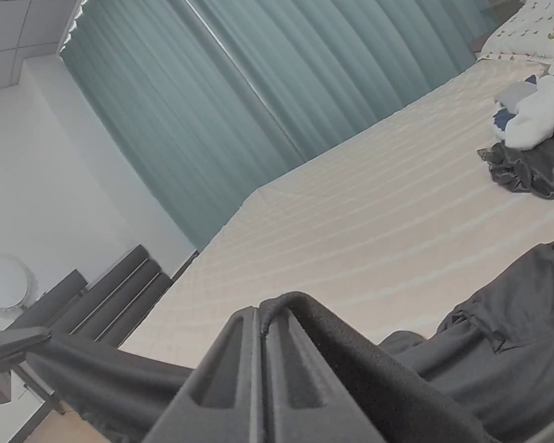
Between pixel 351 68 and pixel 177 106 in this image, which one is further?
pixel 177 106

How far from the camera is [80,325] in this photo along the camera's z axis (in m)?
1.672

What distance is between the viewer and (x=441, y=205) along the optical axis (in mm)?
478

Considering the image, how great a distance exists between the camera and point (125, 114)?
6.853 ft

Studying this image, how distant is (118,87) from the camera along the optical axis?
1.939m

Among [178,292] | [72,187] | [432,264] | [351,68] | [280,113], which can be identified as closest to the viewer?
[432,264]

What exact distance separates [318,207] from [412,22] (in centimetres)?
129.8

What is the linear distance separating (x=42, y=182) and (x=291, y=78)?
2.391m

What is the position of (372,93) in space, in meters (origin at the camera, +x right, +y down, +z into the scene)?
(0.619, -0.784, 1.448)

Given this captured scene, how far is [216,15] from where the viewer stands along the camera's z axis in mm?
1384

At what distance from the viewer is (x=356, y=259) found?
53.1cm

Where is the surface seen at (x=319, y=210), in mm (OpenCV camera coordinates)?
(140, -35, 844)

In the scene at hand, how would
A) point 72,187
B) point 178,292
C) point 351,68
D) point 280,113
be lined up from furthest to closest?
point 72,187 → point 280,113 → point 351,68 → point 178,292

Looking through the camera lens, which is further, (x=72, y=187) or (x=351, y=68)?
(x=72, y=187)

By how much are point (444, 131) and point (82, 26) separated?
3.114m

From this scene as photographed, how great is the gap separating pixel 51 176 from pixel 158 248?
4.203 feet

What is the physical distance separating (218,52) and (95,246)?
201.7 cm

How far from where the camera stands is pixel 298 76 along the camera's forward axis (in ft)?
4.974

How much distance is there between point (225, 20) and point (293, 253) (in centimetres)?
164.3

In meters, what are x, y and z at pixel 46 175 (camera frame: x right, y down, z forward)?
(-2.151, -0.350, 1.835)

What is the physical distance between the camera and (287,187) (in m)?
1.318

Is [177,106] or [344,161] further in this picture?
[177,106]

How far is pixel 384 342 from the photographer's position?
339mm
